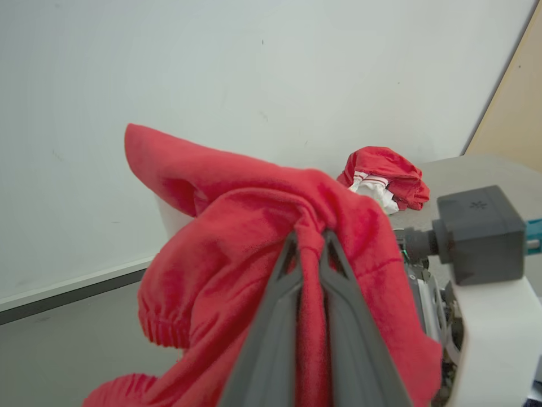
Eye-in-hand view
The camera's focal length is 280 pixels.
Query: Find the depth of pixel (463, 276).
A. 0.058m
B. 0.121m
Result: B. 0.121m
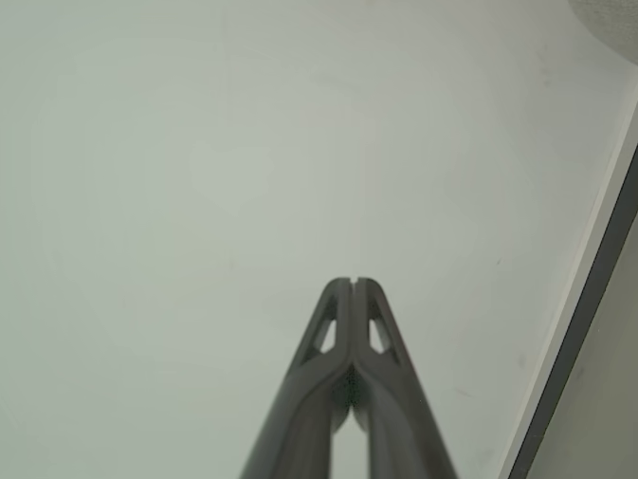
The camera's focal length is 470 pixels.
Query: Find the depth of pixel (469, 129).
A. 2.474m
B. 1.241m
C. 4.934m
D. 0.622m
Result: D. 0.622m
